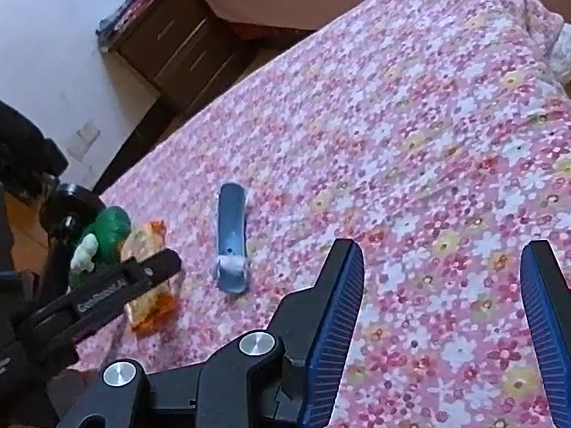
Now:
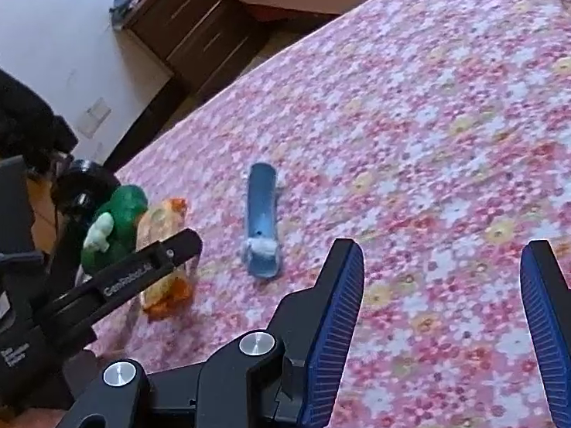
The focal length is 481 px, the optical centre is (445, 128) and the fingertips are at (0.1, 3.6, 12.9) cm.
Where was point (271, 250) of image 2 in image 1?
[239, 266]
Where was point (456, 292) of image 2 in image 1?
[404, 304]
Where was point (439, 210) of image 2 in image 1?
[390, 224]
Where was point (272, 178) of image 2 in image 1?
[242, 197]
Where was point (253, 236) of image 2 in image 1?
[223, 253]
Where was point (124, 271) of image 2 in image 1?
[99, 287]
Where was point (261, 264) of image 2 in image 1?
[230, 280]
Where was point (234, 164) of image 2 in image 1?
[208, 185]
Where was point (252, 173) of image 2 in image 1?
[222, 194]
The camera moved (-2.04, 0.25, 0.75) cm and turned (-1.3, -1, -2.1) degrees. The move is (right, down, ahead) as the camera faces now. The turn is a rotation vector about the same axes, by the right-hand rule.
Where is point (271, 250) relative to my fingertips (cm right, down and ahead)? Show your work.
In image 1: (239, 266)
Lens distortion: too large to triangulate
Depth by eye ≈ 23.7 cm
Right of the camera ≈ -9.3 cm
Down from the camera ≈ 6.5 cm
Offset = (right, down, depth) - fingertips = (-9.3, 6.5, 23.7) - (0.1, 3.6, 12.9) = (-9.4, 2.9, 10.8) cm
Between the fingers? no
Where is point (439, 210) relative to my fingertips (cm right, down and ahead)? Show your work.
In image 1: (390, 224)
Lens distortion: small
Without the rotation = (390, 224) rotated by (1.3, 1, 2.1) degrees = (395, 211)
Shift in x = 395 - 439 = -44 px
Pixels from centre = 395 - 445 = -50 px
Depth = (focal length · move right - pixels from centre · move ahead) / shift = (481 · (-2.04) - (-50) · 0.75) / (-44) = (-981.24 - (-37.5)) / (-44) = -943.74 / (-44) = 21.4 cm
Right of the camera = (x - centre x) · depth / focal length = (439 - 445) · 21.4 / 481 = -0.3 cm
Down from the camera = (y - centre y) · depth / focal length = (210 - 128) · 21.4 / 481 = 3.6 cm
Offset = (right, down, depth) - fingertips = (-0.3, 3.6, 21.4) - (0.1, 3.6, 12.9) = (-0.4, 0.0, 8.5) cm
Between the fingers? no
